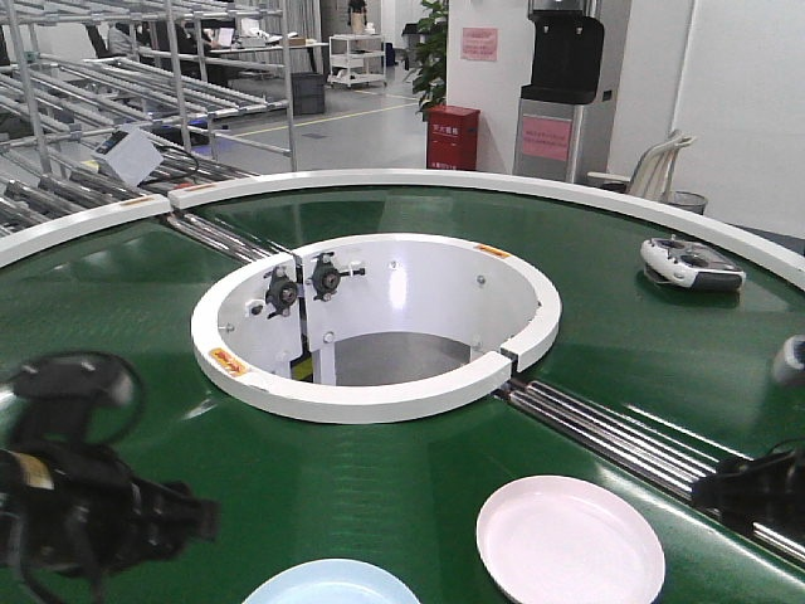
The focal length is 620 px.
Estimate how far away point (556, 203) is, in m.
1.686
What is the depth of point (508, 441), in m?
0.803
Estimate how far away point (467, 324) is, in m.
1.350
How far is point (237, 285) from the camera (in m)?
1.134
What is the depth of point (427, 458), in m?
0.770
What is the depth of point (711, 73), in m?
3.159
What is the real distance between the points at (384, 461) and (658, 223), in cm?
106.5
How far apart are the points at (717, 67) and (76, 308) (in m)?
3.356
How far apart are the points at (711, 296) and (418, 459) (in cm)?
74.6
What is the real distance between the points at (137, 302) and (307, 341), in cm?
35.3
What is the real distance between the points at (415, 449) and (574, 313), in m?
0.471
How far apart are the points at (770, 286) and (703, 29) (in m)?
2.459
